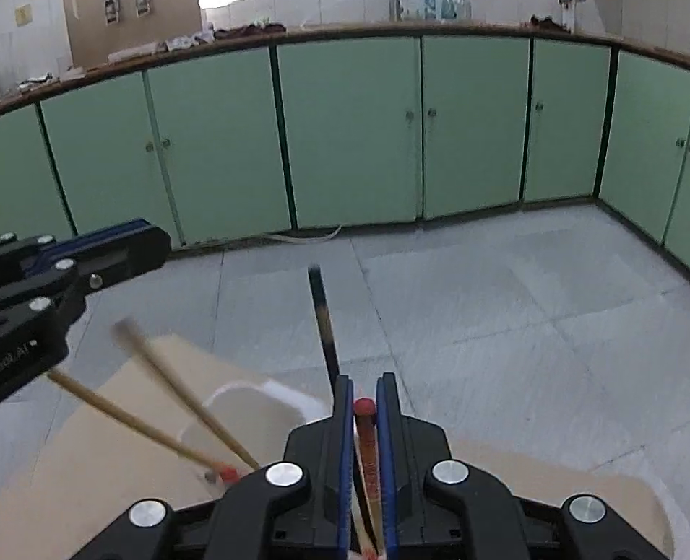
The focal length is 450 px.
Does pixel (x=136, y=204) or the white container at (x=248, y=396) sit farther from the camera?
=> Pixel (x=136, y=204) is the more distant one.
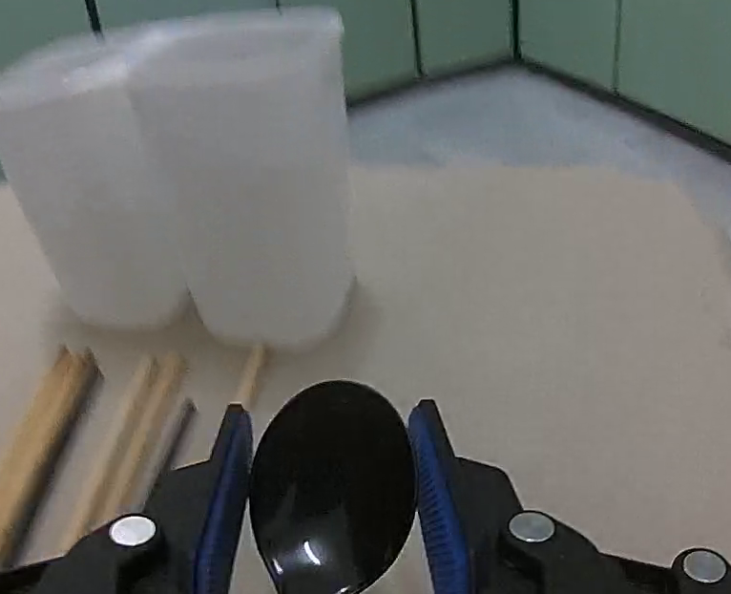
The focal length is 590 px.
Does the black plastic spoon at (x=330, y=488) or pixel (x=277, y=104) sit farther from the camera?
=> Pixel (x=277, y=104) is the more distant one.
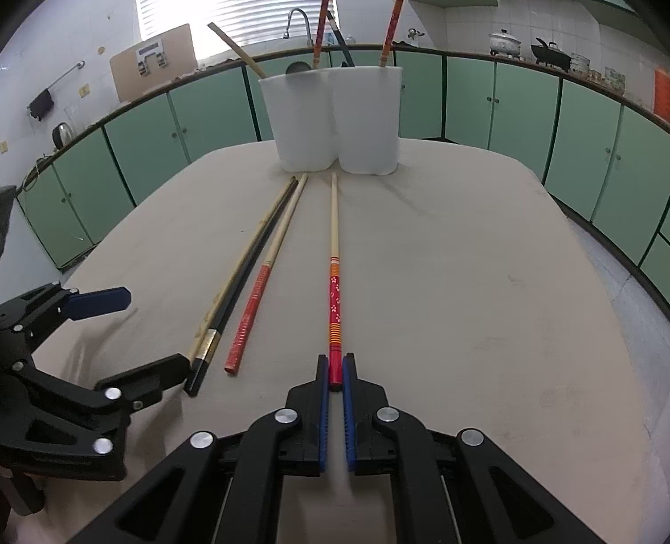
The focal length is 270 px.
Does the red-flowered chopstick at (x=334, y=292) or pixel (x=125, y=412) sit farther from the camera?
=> The red-flowered chopstick at (x=334, y=292) is the more distant one.
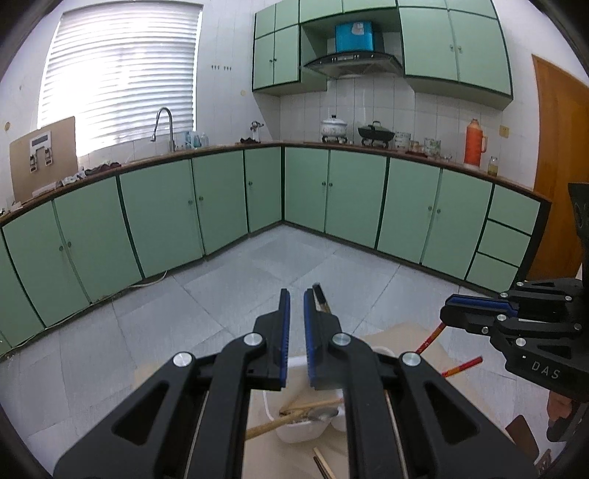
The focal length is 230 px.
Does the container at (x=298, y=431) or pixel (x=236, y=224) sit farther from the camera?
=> Pixel (x=236, y=224) is the more distant one.
